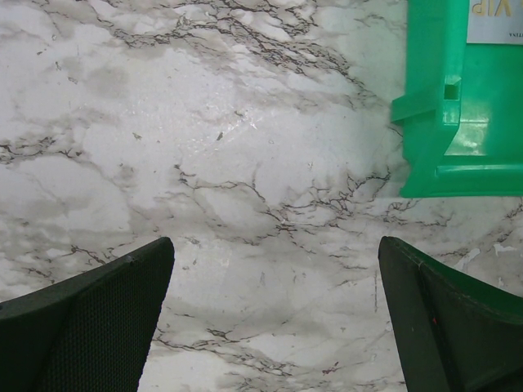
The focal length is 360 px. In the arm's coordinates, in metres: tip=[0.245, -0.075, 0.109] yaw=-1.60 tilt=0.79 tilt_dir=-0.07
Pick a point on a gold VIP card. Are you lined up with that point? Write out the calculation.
Gold VIP card: pixel (505, 20)
Going straight down, the gripper lands at: (275, 214)
Offset right in the image ≈ 0.153 m
Offset up in the image ≈ 0.132 m
Image right, in the arm's axes = (cos(yaw), sin(yaw)) = (cos(-1.60), sin(-1.60)) = (-0.029, -1.000)
Image up, in the arm's axes = (-sin(yaw), cos(yaw)) = (1.000, -0.029)
Move = offset right × image right + offset up × image up = 0.153 × (-0.029, -1.000) + 0.132 × (1.000, -0.029) = (0.128, -0.157) m
New position = tip + move = (0.245, -0.075) + (0.128, -0.157) = (0.373, -0.232) m
Length of the move = √(0.128² + (-0.157)²) = 0.203 m
Lined up (within 0.02 m)? 0.203 ≥ 0.02, so no
